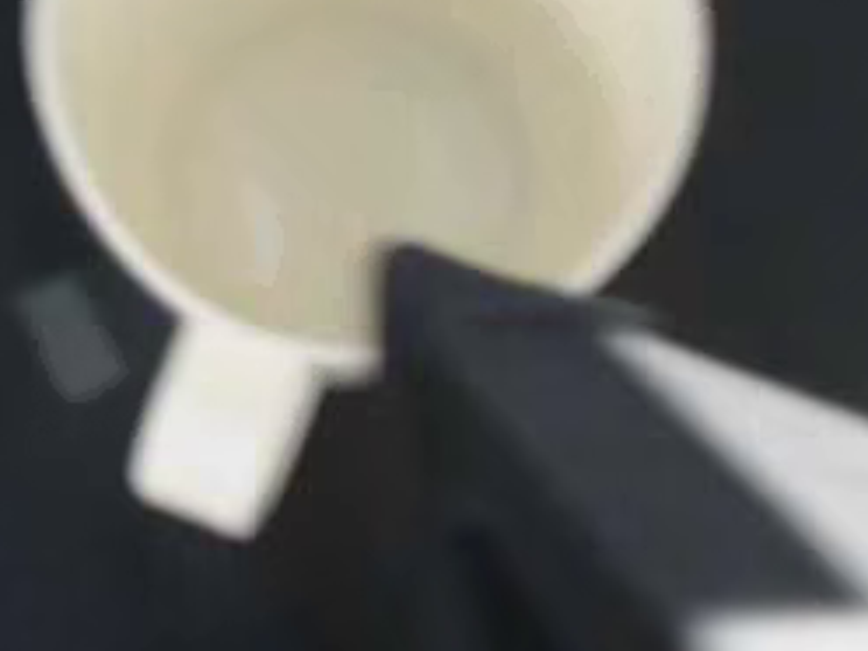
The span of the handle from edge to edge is 1.9 centimetres.
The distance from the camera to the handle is 26.9 centimetres.
